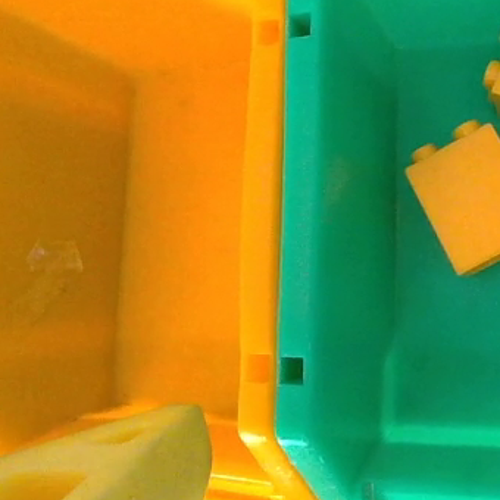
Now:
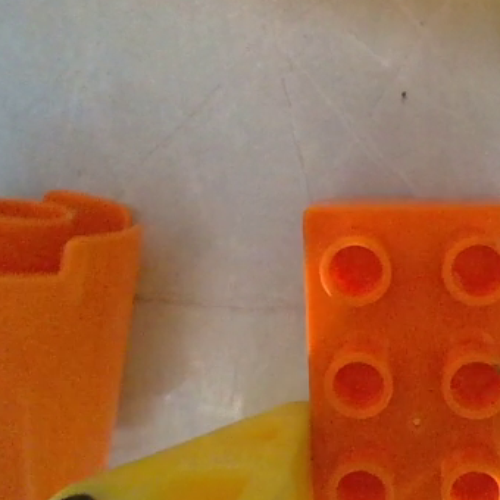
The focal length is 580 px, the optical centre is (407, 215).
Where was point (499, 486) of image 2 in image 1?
out of view
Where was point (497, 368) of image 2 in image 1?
out of view
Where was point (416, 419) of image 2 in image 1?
out of view
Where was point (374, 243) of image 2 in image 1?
out of view
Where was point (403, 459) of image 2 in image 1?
out of view
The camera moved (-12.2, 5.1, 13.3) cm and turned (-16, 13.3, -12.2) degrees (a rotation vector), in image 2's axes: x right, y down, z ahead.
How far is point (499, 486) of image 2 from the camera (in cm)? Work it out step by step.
Match in image 1: out of view, so can't triangulate
Estimated depth ≈ 7.9 cm
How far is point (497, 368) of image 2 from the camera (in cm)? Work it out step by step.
Match in image 1: out of view, so can't triangulate
Estimated depth ≈ 7.7 cm
